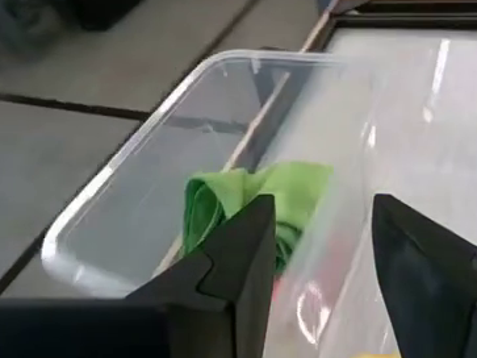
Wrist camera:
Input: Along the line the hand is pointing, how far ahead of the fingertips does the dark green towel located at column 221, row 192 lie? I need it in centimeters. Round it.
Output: 23 centimeters
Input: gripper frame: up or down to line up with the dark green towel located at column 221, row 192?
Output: Down
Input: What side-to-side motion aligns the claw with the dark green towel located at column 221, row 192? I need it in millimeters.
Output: Left by 69 millimeters
